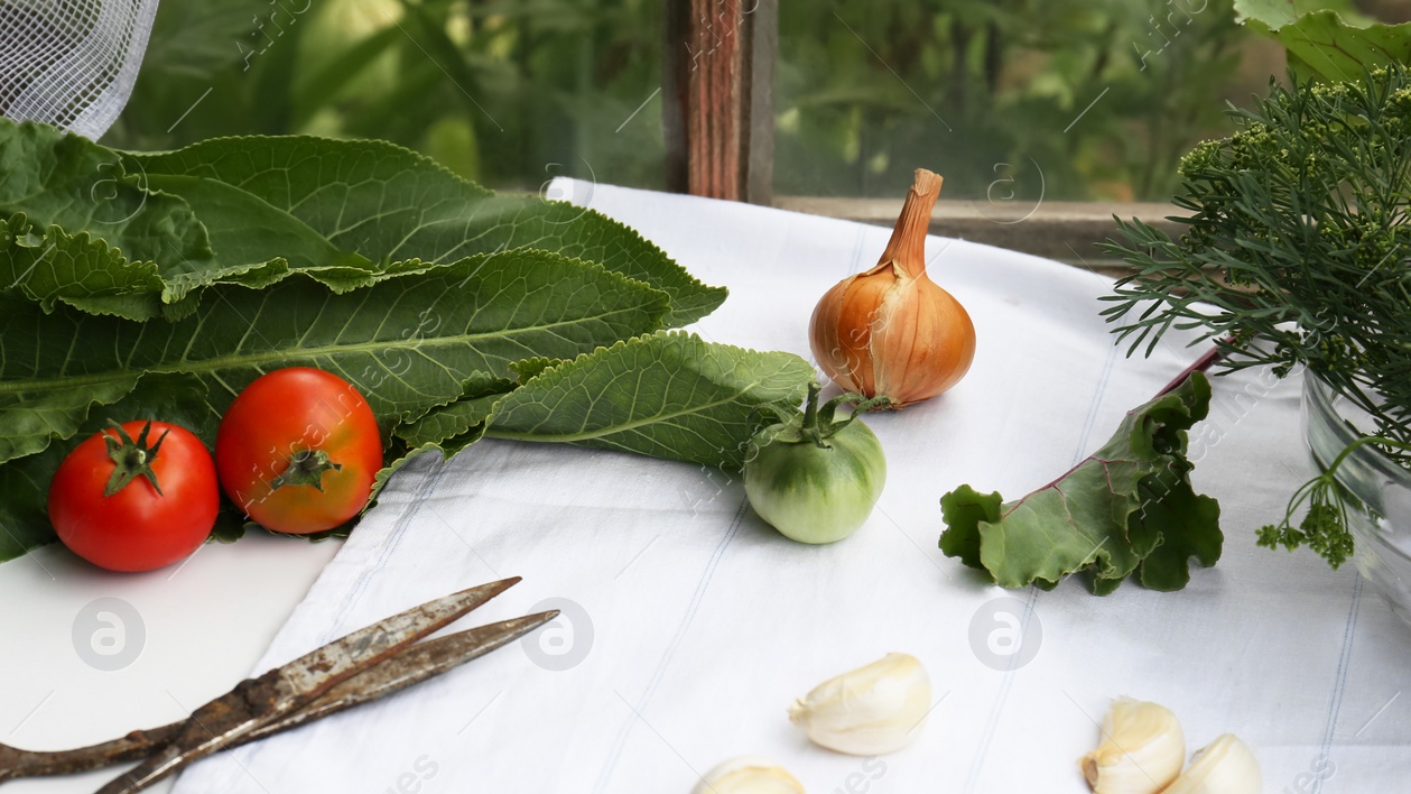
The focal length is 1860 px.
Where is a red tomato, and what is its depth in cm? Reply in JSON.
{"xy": [136, 497], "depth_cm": 52.2}
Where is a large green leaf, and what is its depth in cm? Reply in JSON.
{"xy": [414, 208], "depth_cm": 61.6}
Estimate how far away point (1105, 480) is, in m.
0.553
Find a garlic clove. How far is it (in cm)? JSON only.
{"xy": [868, 707], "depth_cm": 48.4}
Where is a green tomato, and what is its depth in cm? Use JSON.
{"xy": [817, 485], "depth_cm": 53.7}
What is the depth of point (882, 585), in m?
0.538
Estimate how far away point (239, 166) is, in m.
0.604
